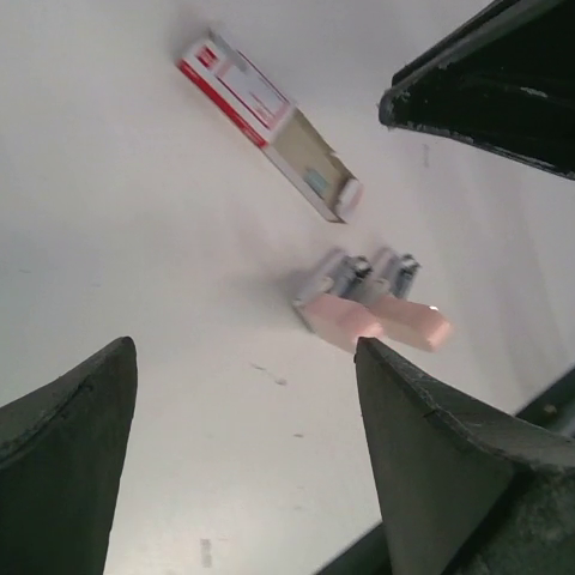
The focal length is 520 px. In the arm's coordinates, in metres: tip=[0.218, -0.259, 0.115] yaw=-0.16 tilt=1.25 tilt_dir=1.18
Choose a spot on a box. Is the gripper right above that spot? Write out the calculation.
Box: at (261, 110)
Spot straight below the gripper: (113, 386)
Gap right in the picture: about 0.069 m
Gap up in the picture: about 0.163 m
Picture right, in the arm's axes = (cos(yaw), sin(yaw)) = (cos(-0.16), sin(-0.16)) = (0.987, -0.159)
Picture up, in the arm's axes = (-sin(yaw), cos(yaw)) = (0.159, 0.987)
Move = gap right * picture right + gap up * picture up = 0.069 * (0.987, -0.159) + 0.163 * (0.159, 0.987) = (0.094, 0.150) m
Goal = tip + move = (0.218, -0.259) + (0.094, 0.150) = (0.312, -0.109) m
Length of the move = sqrt(0.094^2 + 0.150^2) = 0.177 m
Lined up (within 0.02 m)? 0.177 >= 0.02, so no
